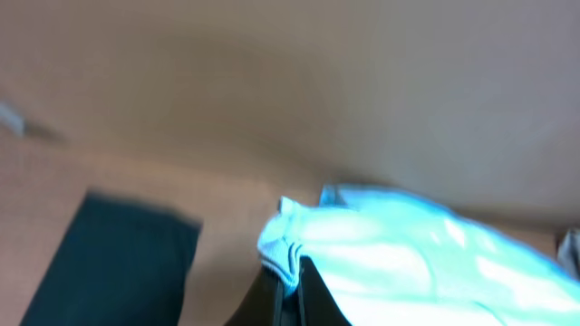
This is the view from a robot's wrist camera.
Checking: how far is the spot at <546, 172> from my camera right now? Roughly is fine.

Roughly 40 cm from the viewpoint.

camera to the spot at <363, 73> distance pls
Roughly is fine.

Close to 28 cm.

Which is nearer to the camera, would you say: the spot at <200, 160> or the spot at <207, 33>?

Pretty sure it's the spot at <207, 33>.

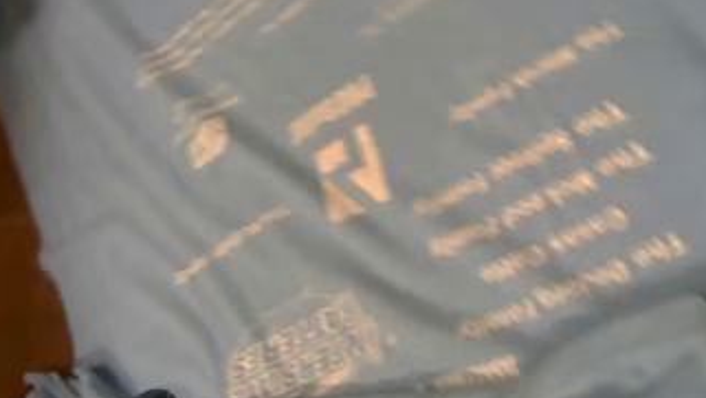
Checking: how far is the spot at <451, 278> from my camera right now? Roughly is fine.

Roughly 33 cm from the viewpoint.

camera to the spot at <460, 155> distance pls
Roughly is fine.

Close to 33 cm.

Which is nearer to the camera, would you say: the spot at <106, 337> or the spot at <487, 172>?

Pretty sure it's the spot at <487, 172>.

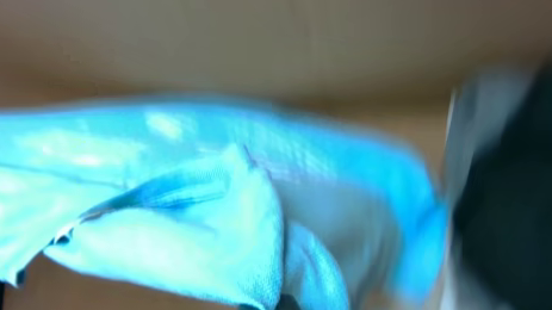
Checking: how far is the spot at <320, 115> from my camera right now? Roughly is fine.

Roughly 58 cm from the viewpoint.

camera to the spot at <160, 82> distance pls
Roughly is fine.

Close to 56 cm.

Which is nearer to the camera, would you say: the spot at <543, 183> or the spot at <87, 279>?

Pretty sure it's the spot at <543, 183>.

